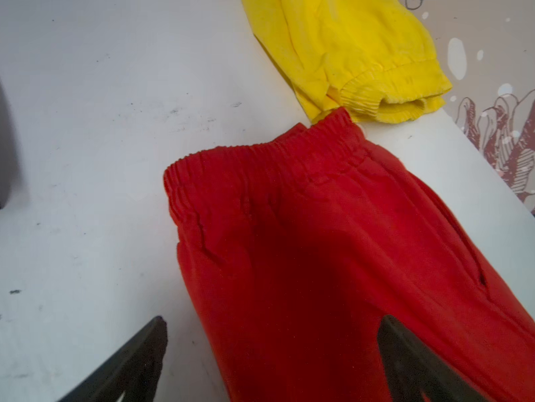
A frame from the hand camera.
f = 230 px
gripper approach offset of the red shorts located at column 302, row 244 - 2.2 in
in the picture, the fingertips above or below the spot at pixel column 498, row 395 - above
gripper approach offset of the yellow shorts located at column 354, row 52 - 10.0 in
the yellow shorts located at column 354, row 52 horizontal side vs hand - right
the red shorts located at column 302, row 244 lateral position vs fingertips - 0.8 in right
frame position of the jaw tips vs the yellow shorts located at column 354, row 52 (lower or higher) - lower
